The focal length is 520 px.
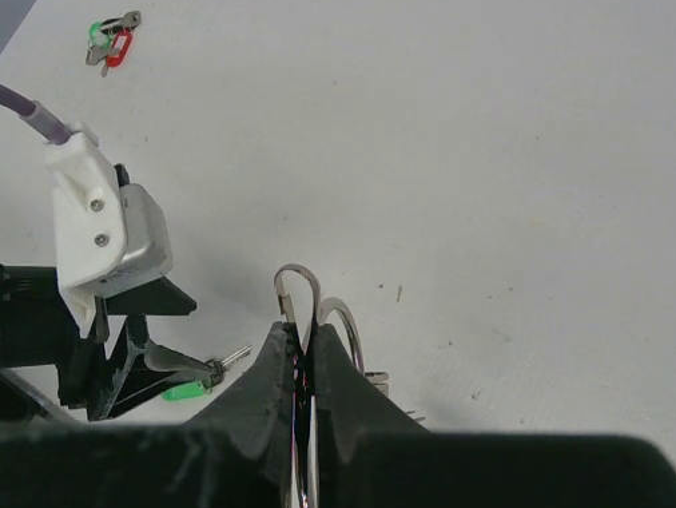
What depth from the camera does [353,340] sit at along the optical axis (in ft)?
1.374

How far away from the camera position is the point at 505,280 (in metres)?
0.411

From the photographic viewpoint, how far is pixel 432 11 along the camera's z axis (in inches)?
20.14

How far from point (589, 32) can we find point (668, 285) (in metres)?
0.230

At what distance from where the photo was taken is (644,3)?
0.461m

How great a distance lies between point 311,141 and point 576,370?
298 mm

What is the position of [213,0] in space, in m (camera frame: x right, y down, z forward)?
(-0.142, -0.287, 0.591)

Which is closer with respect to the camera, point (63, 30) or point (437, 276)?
point (437, 276)

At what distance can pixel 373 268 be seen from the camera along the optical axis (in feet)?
1.442

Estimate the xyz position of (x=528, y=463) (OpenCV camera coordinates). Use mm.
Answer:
(12, 13, 33)

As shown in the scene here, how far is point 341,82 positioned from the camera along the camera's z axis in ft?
1.672

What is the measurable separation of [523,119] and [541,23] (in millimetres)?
100

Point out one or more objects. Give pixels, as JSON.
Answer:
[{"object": "keyring", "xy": [340, 306]}]

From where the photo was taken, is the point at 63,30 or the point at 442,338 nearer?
the point at 442,338

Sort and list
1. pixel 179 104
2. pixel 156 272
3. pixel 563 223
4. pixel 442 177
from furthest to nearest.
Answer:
pixel 179 104 > pixel 442 177 > pixel 563 223 > pixel 156 272

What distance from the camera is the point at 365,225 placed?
17.88 inches

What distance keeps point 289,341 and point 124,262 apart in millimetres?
128

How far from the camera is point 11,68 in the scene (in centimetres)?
64.2
